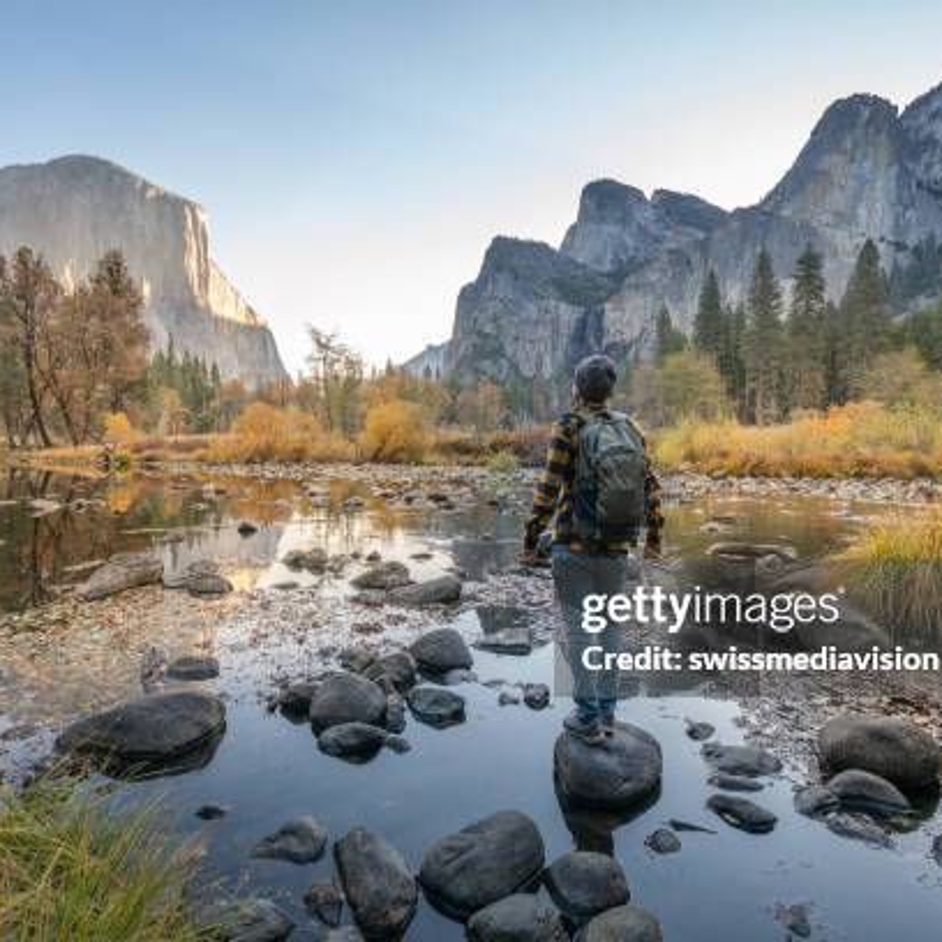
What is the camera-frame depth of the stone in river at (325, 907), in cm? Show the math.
Edge pixels: (329, 881), (329, 927)
Actual size across the line of sight ~ 22.0 cm
Size in pixels = 927 - 881 = 46 px
Focal length ~ 680 px
Depth = focal length * actual size / size in pixels = 680 * 22.0 / 46 = 325.2 cm
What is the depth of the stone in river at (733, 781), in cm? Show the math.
Edge pixels: (707, 778), (764, 787)
Actual size across the line of sight ~ 37.0 cm
Size in pixels = sqrt((764 - 707)**2 + (787 - 778)**2) = 58 px
Depth = focal length * actual size / size in pixels = 680 * 37.0 / 58 = 433.8 cm
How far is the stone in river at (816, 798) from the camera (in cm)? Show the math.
Edge pixels: (793, 800), (838, 800)
Actual size across the line of sight ~ 27.2 cm
Size in pixels = 838 - 793 = 45 px
Depth = focal length * actual size / size in pixels = 680 * 27.2 / 45 = 411.0 cm
